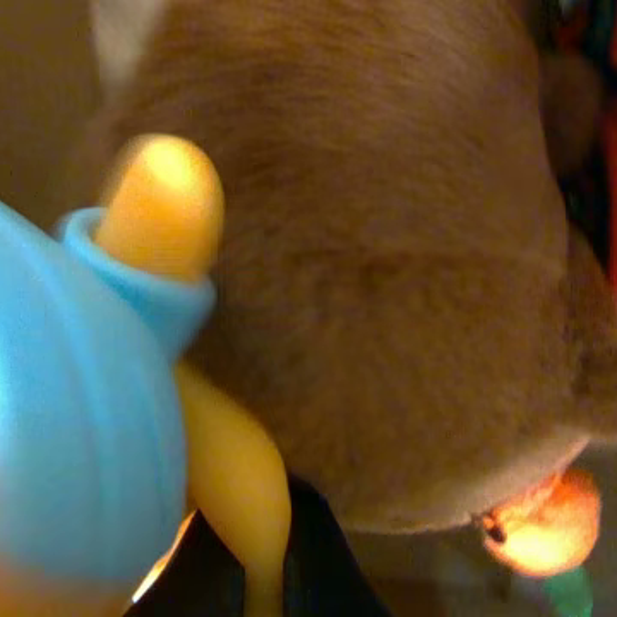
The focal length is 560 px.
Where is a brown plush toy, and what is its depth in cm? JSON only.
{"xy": [413, 343], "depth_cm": 8.9}
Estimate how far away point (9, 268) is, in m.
0.065
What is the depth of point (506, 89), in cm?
9.6
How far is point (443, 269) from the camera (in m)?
0.090
